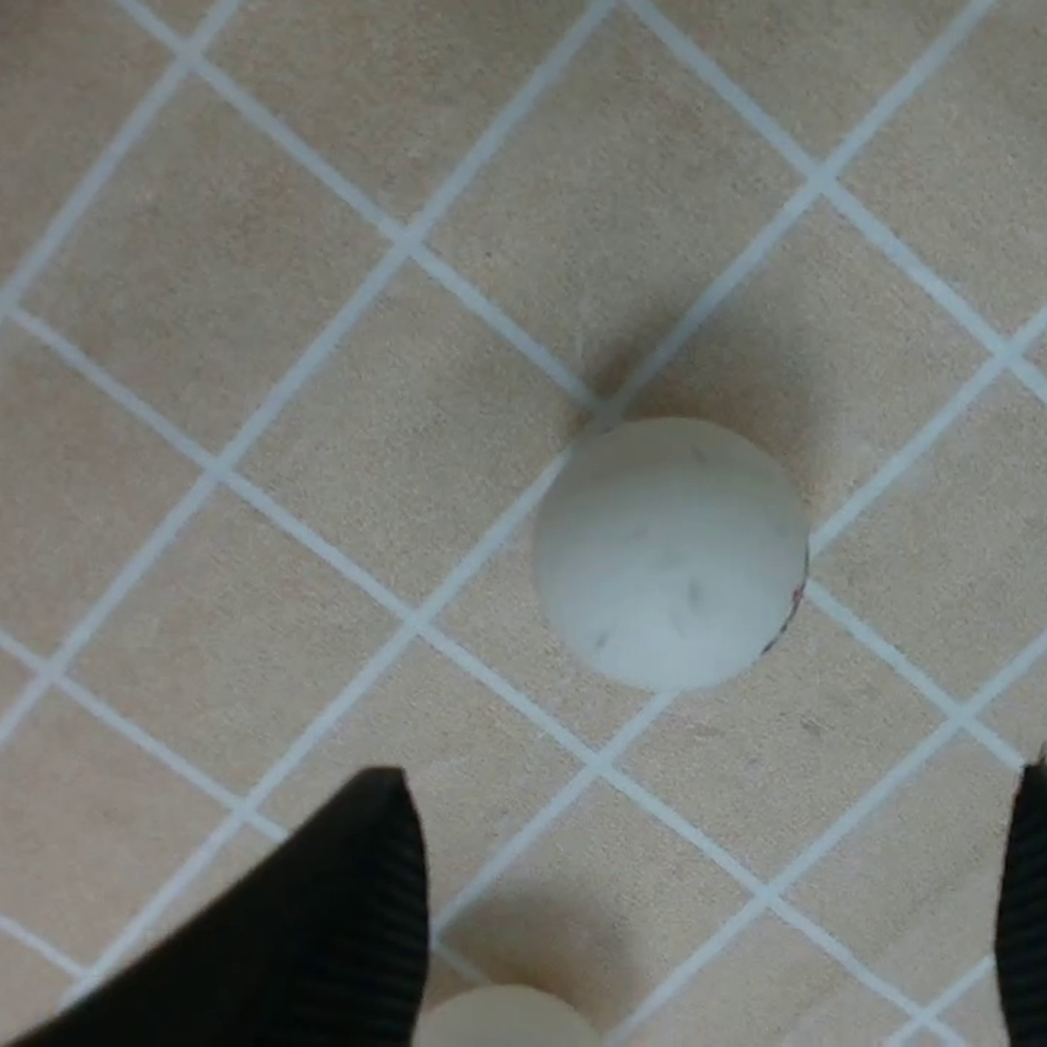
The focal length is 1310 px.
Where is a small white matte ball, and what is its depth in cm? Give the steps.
Pixel: (672, 535)
Edges: (534, 554), (807, 554)
Apparent size = 807 - 534 = 273 px
Physical size: about 3.7 cm
Depth = focal length * physical size / apparent size = 1310 * 3.7 / 273 = 17.8 cm
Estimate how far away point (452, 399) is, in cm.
20.2
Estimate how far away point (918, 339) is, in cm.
19.8
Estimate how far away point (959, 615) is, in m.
0.212
